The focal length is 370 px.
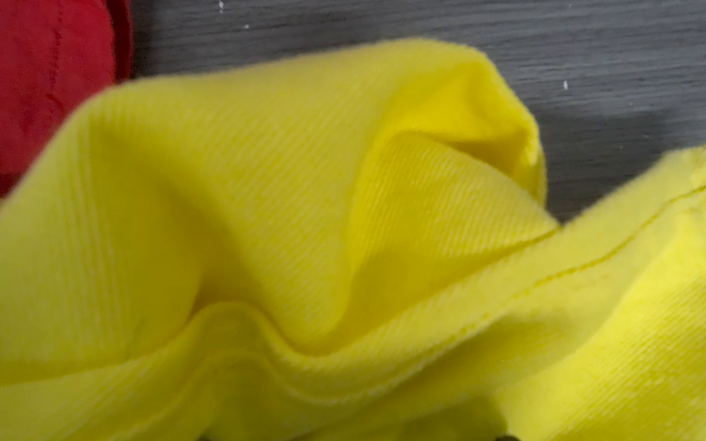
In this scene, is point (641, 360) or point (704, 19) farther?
point (704, 19)

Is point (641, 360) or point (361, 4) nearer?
point (641, 360)

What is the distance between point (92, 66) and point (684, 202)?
175 mm

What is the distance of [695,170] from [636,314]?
42 millimetres

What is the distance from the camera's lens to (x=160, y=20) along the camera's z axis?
0.144 m

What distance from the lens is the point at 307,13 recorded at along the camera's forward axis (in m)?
0.141

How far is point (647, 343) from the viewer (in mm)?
90

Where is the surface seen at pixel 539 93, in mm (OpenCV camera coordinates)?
(65, -40, 132)

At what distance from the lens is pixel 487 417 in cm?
8.3

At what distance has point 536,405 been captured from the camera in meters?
0.085

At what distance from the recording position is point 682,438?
0.273 feet

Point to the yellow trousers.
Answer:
(217,220)

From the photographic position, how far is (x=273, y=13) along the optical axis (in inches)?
5.59

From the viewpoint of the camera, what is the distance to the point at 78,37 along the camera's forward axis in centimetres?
12.0

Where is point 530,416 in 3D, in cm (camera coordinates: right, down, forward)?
(4.2, 4.4, 8.5)

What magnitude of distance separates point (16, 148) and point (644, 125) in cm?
20.1

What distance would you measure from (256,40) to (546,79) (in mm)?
104
